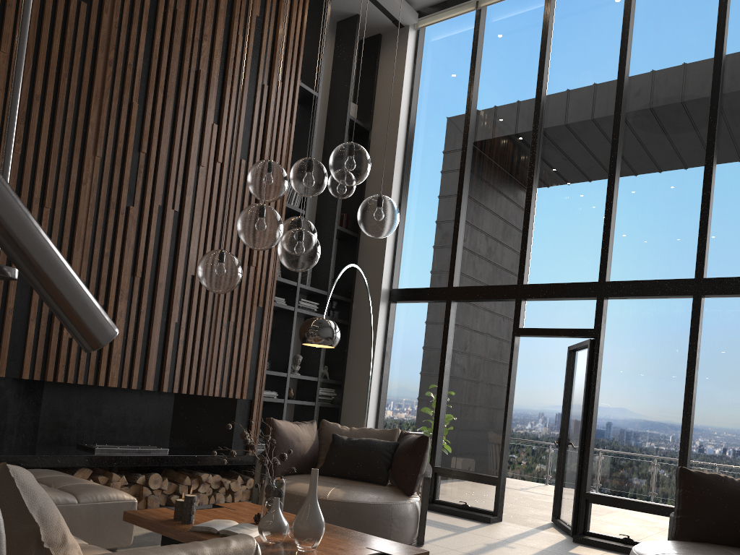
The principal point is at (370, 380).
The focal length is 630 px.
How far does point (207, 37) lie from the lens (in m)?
5.76

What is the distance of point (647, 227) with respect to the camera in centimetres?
606

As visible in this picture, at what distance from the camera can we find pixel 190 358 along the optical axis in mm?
5818

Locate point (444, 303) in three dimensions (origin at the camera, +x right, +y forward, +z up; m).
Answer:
(0.87, 7.37, 0.90)

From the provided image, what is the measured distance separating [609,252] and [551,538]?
9.27 ft

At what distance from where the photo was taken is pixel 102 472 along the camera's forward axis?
520cm

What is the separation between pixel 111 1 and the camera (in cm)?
504

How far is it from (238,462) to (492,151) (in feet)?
14.6

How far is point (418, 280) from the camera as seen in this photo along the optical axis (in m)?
7.63

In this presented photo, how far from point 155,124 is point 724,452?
565 centimetres

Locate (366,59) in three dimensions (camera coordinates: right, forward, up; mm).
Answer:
(-41, 8061, 4089)

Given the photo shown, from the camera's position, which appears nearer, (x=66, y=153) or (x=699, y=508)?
(x=699, y=508)

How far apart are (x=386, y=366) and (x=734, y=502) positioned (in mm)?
4301

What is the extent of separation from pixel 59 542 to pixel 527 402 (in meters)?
23.9

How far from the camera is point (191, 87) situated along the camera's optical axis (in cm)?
567

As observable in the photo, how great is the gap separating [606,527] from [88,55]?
6020mm

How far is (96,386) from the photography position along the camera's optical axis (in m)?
5.62

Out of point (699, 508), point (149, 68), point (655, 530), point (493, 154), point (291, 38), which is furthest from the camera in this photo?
point (493, 154)

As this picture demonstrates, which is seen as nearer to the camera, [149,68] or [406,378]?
[149,68]

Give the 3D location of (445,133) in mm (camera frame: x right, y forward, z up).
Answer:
(907, 7594, 2967)

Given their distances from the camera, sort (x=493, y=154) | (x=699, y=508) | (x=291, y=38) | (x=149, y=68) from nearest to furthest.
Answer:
1. (x=699, y=508)
2. (x=149, y=68)
3. (x=291, y=38)
4. (x=493, y=154)

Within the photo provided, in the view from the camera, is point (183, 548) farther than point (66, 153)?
No

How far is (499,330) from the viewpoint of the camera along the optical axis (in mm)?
6909
